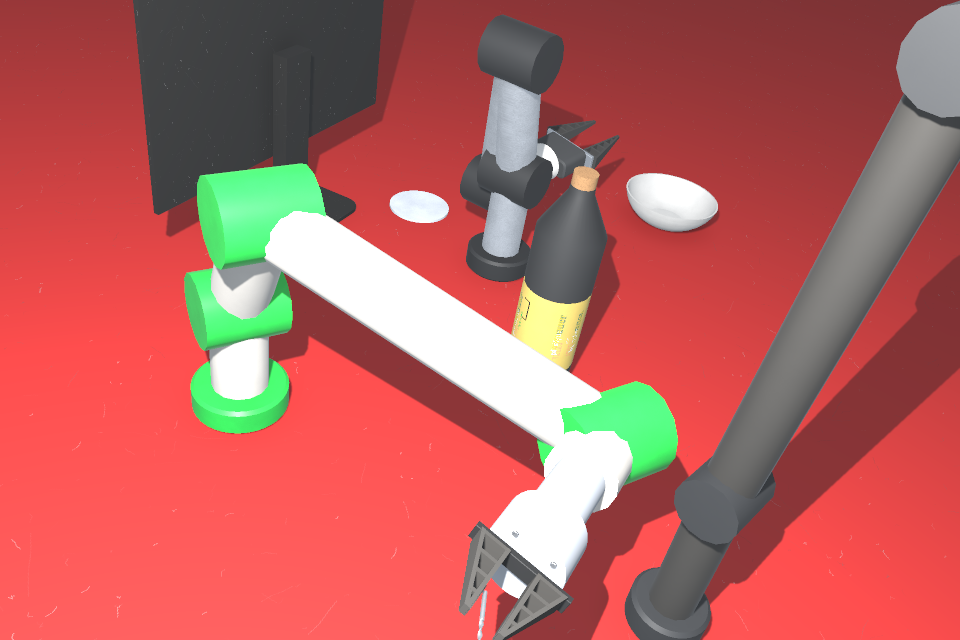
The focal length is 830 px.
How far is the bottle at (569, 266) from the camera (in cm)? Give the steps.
Physical size ≈ 8.4 cm
Edge pixels: (529, 255), (596, 274)
Apparent size = √((596 − 529)² + (274 − 255)²) = 70 px
Distance from the camera = focal length × physical size / apparent size = 830 × 8.4 / 70 = 99.6 cm
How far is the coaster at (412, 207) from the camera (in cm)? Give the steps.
Physical size ≈ 10.1 cm
Edge pixels: (390, 207), (447, 207)
Apparent size = 447 − 390 = 57 px
Distance from the camera = focal length × physical size / apparent size = 830 × 10.1 / 57 = 147.1 cm
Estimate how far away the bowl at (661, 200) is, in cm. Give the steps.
Physical size ≈ 16.5 cm
Edge pixels: (627, 192), (714, 214)
Apparent size = √((714 − 627)² + (214 − 192)²) = 90 px
Distance from the camera = focal length × physical size / apparent size = 830 × 16.5 / 90 = 152.2 cm
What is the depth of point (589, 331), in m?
1.233
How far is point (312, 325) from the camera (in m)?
1.146
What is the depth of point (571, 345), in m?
1.062
